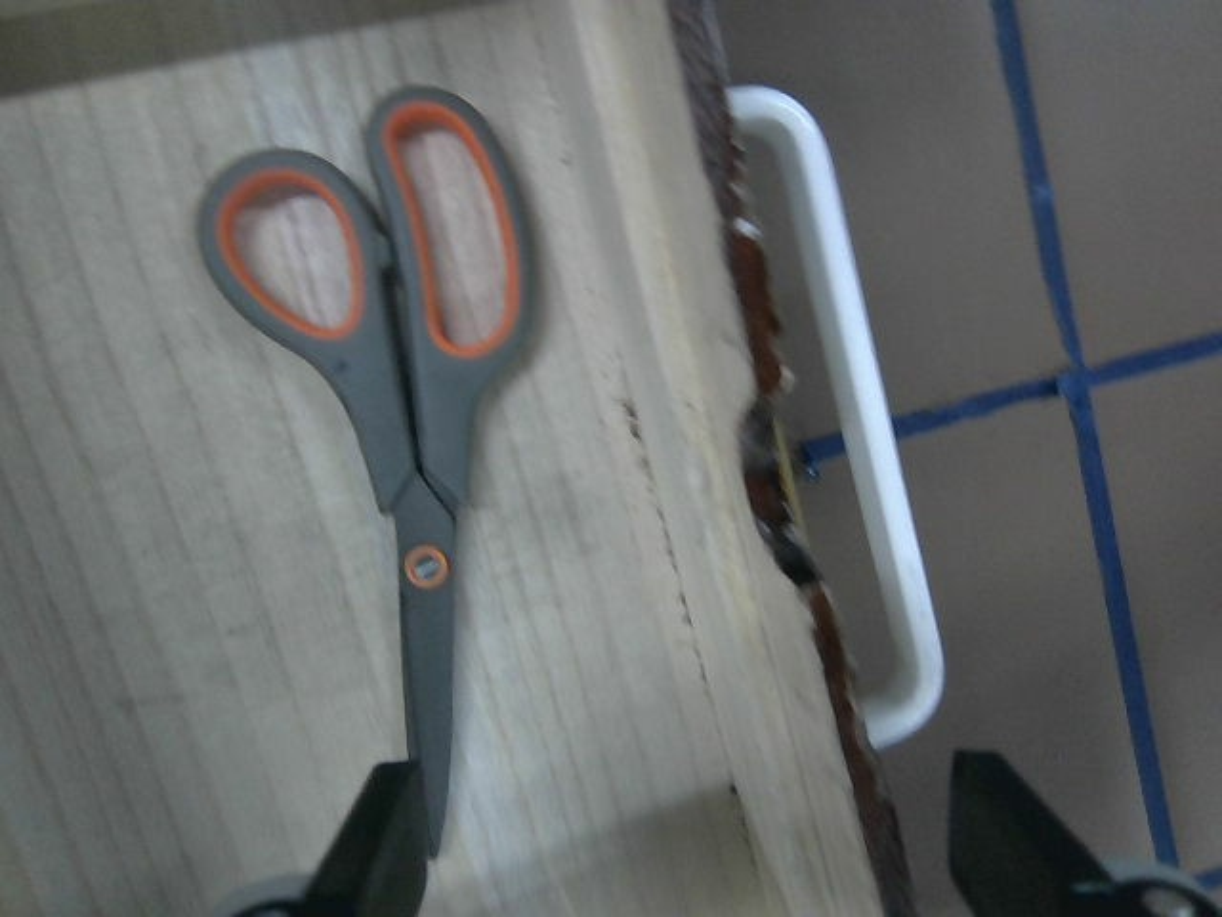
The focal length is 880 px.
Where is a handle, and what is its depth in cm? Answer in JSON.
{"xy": [770, 115], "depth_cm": 20.4}
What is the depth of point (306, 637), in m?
0.23
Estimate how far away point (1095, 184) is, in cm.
35.6
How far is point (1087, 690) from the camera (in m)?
0.38
